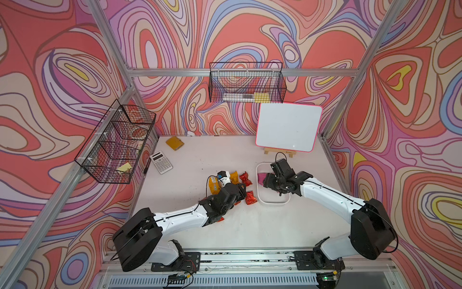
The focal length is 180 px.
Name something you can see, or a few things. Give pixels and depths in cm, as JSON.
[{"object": "green circuit board", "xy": [178, 278], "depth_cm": 71.1}, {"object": "grey calculator", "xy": [160, 161], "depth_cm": 106.8}, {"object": "pink framed whiteboard", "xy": [288, 127], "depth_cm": 102.7}, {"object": "yellow square pad", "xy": [175, 143], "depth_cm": 118.0}, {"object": "yellow sticky notes", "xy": [260, 97], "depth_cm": 83.6}, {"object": "yellow note in left basket", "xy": [126, 167], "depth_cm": 72.5}]
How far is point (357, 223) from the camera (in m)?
0.428
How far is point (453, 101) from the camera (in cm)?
53.1
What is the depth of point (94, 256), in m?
0.708
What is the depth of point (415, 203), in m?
0.644
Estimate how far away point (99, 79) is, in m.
0.745
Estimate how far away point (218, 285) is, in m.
0.702
